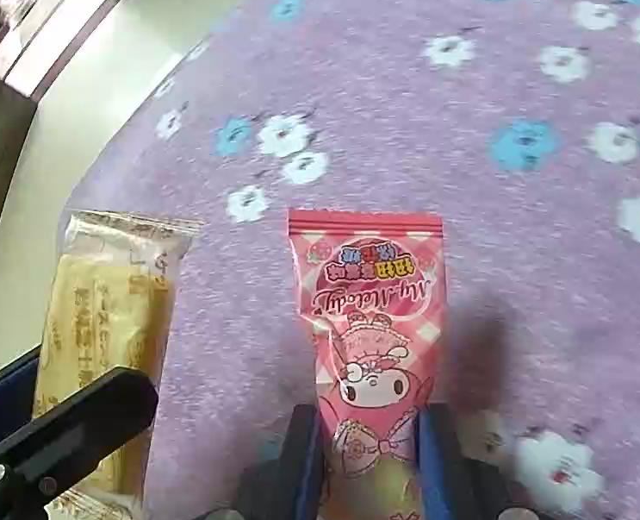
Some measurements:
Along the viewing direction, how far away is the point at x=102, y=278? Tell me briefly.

The camera sees the point at x=102, y=278 at a depth of 136 mm.

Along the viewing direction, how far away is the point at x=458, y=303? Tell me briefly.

The camera sees the point at x=458, y=303 at a depth of 169 mm.

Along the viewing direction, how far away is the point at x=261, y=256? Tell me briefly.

The camera sees the point at x=261, y=256 at a depth of 215 mm.

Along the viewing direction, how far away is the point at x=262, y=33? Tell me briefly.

The camera sees the point at x=262, y=33 at a depth of 274 mm.

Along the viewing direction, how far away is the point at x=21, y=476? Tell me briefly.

The camera sees the point at x=21, y=476 at a depth of 100 mm.

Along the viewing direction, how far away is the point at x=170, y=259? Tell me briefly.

The camera sees the point at x=170, y=259 at a depth of 137 mm.

